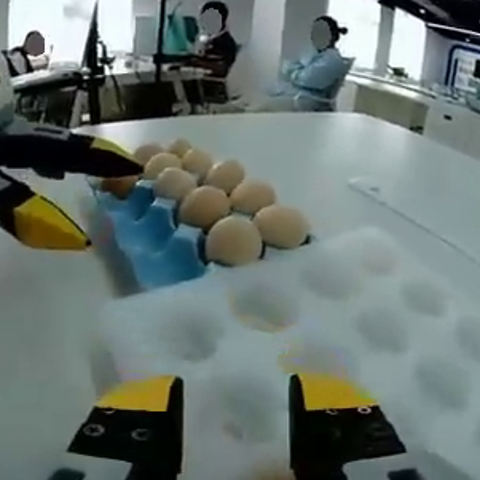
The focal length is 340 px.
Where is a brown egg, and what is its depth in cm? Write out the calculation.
Pixel: (284, 227)
Opposite edges: (270, 205), (295, 246)
Apparent size = sqrt((295 - 270)^2 + (246 - 205)^2) = 48 px
Real size ≈ 3.7 cm
Distance = focal length * real size / apparent size = 340 * 3.7 / 48 = 26.2 cm
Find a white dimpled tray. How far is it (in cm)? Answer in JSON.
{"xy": [348, 306], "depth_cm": 19.9}
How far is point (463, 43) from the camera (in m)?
5.607
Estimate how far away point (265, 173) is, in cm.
48.0
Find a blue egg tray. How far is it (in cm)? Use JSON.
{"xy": [163, 251], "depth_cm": 24.7}
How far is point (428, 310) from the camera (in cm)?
19.8
